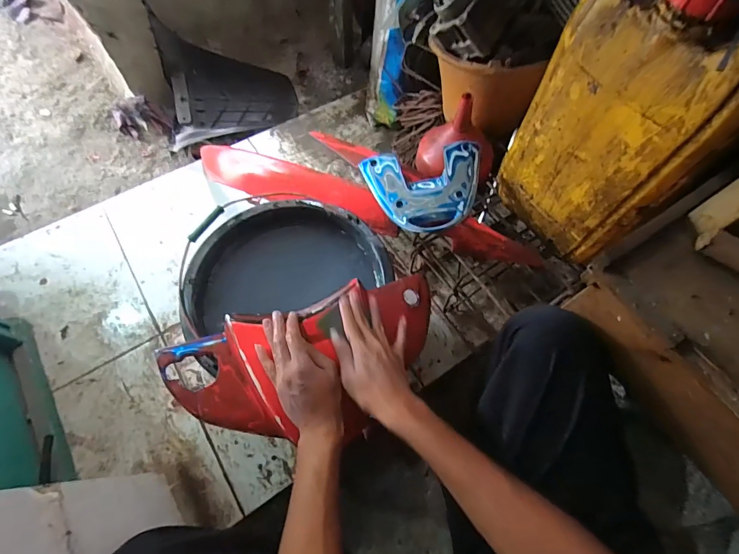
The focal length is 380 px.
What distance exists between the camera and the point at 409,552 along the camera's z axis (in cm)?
67.5

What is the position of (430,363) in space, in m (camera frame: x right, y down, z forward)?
(0.127, 0.181, 0.785)

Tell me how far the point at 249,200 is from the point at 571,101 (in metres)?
0.597

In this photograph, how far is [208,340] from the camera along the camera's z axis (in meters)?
0.533

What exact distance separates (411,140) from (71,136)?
3.319ft

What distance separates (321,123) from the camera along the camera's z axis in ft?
3.380

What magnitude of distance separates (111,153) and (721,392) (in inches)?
54.80

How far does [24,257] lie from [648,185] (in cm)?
115.7

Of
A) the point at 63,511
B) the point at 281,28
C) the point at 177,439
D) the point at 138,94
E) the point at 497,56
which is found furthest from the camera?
the point at 281,28

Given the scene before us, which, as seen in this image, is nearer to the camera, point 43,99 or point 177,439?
point 177,439

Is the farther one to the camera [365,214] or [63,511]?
[365,214]

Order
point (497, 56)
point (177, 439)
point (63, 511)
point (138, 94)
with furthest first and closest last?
1. point (138, 94)
2. point (177, 439)
3. point (497, 56)
4. point (63, 511)

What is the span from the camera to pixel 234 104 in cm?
105.2

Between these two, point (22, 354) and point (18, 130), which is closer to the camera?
point (22, 354)

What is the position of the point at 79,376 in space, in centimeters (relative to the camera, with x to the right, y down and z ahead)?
(-57.0, 19.6, 73.9)

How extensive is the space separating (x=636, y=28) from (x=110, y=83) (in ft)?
4.439

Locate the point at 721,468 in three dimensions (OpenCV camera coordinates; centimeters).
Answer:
(36.7, 20.0, 39.2)

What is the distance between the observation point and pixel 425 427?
0.414 metres

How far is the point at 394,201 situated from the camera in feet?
2.037

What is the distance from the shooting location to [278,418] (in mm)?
495

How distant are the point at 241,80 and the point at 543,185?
0.871 m

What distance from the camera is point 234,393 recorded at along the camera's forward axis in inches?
19.91

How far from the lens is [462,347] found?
31.46 inches
